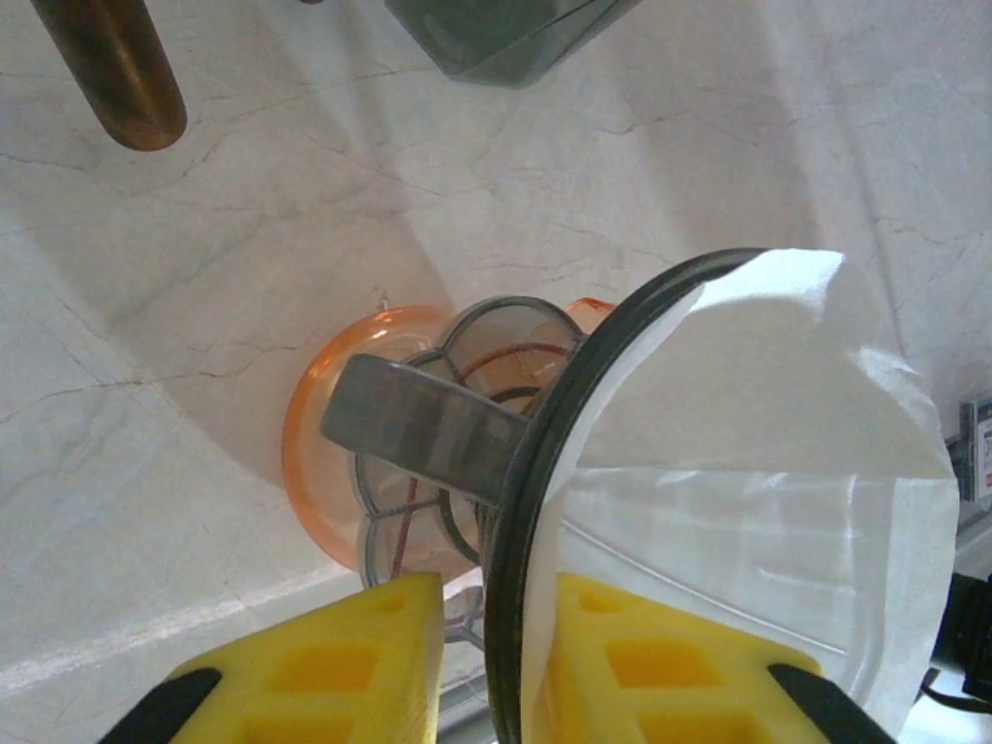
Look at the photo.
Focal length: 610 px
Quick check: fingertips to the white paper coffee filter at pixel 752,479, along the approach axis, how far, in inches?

The gripper's remaining advance to be level with the white paper coffee filter at pixel 752,479 is 1.6 inches.

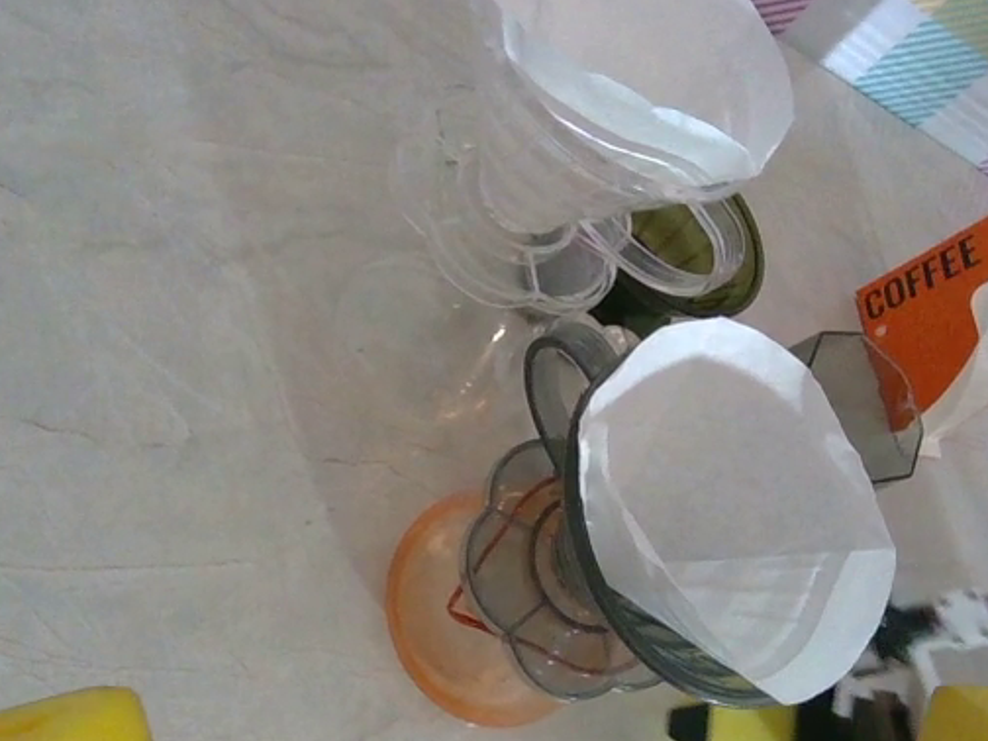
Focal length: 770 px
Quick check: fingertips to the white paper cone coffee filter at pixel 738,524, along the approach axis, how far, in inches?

The gripper's remaining advance to be level with the white paper cone coffee filter at pixel 738,524 is 5.6 inches.

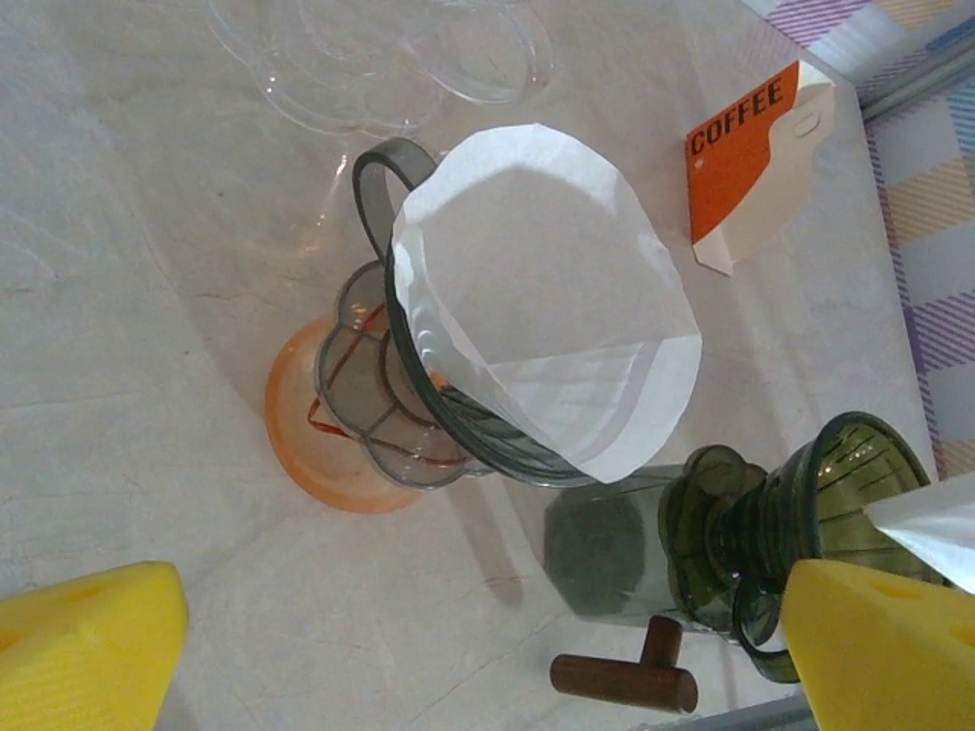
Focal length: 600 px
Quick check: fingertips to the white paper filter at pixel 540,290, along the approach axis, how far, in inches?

The gripper's remaining advance to be level with the white paper filter at pixel 540,290 is 5.3 inches.

